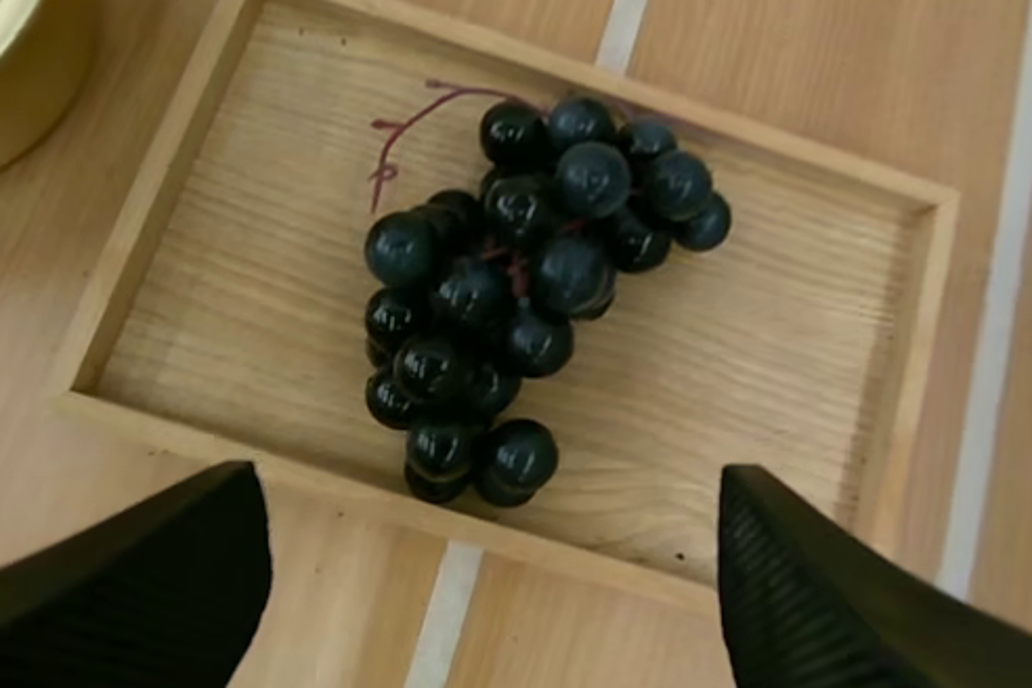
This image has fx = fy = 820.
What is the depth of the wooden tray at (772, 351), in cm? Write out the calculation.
Actual size ≈ 26.2 cm
Opposite edges: (138, 176), (912, 434)
Size in the image = √((912 - 138)² + (434 - 176)²) = 816 px
Depth = focal length · actual size / size in the image = 820 · 26.2 / 816 = 26.3 cm
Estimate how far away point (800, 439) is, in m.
0.277
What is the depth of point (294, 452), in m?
0.257
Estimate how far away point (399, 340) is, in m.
0.232
